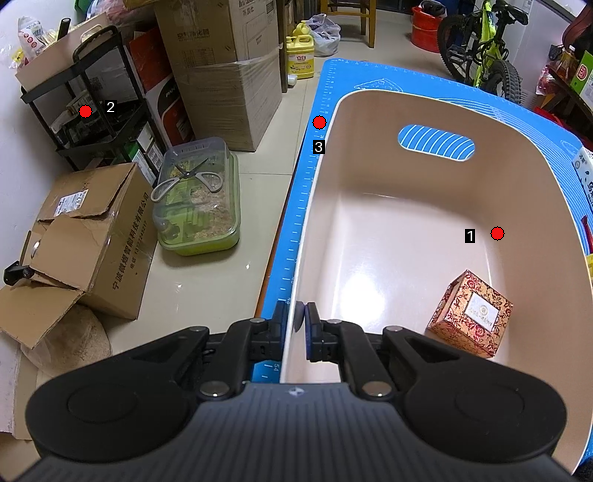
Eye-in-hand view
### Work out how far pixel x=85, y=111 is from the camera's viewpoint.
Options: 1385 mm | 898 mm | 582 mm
582 mm

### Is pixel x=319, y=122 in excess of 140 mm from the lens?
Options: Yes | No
Yes

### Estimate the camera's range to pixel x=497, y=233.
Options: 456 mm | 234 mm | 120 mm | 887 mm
234 mm

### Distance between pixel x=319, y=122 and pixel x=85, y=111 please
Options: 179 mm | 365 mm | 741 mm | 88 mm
741 mm

